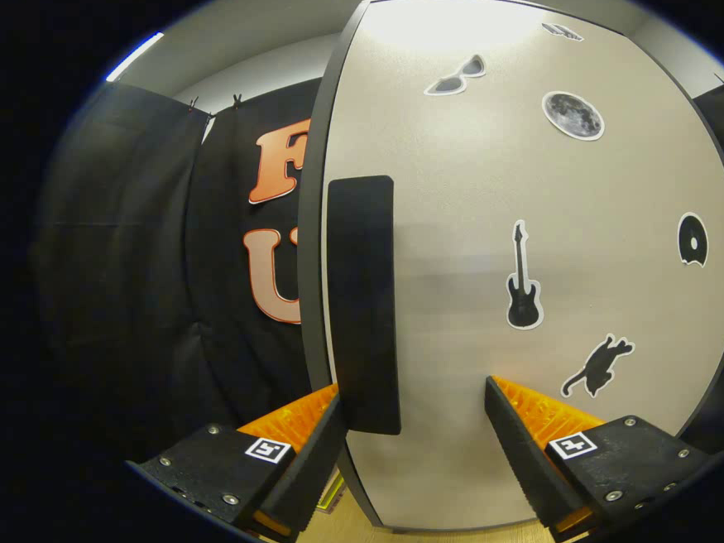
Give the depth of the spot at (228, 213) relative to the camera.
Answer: Its depth is about 78.9 centimetres.
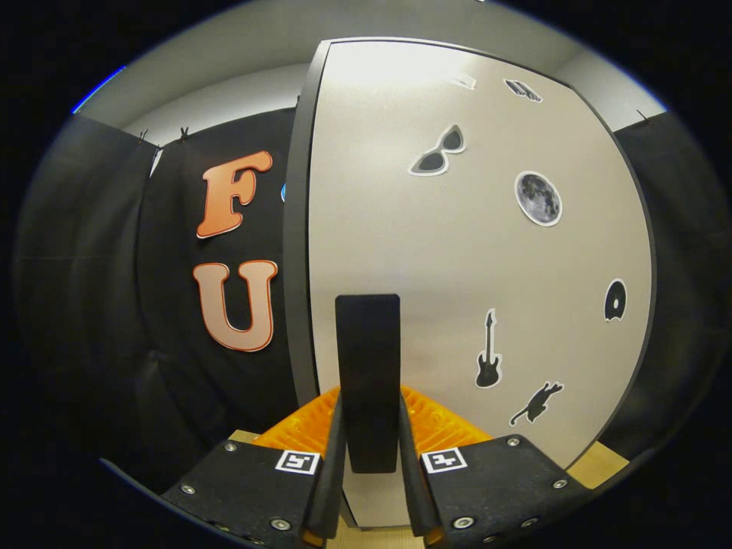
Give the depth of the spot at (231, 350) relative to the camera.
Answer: Its depth is about 66.9 centimetres.
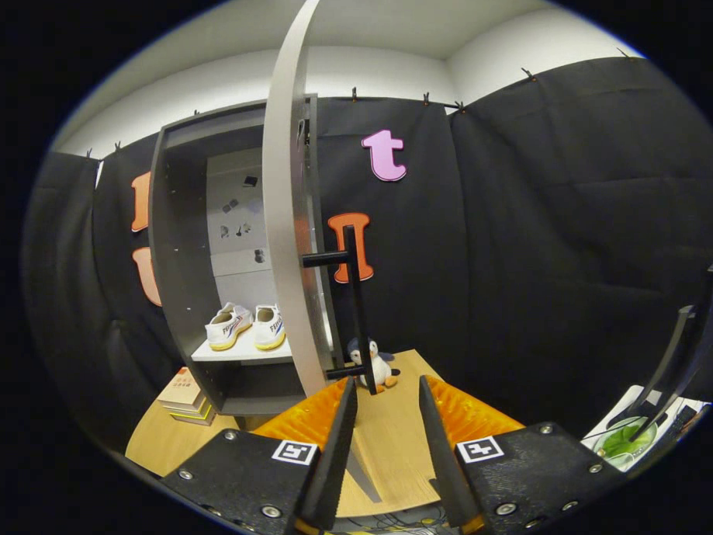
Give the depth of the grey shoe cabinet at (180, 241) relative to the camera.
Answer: Its depth is about 53.1 centimetres.
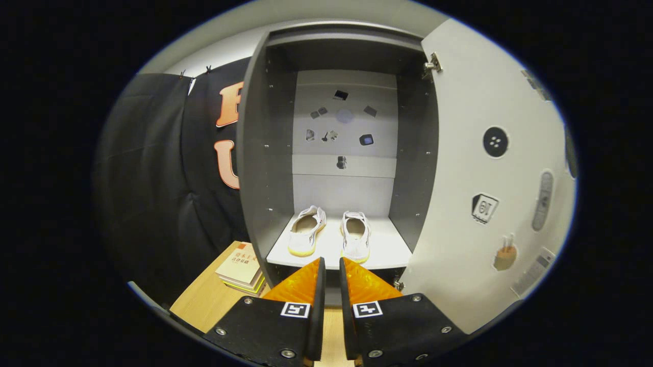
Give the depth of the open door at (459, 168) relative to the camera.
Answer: Its depth is about 18.6 centimetres.
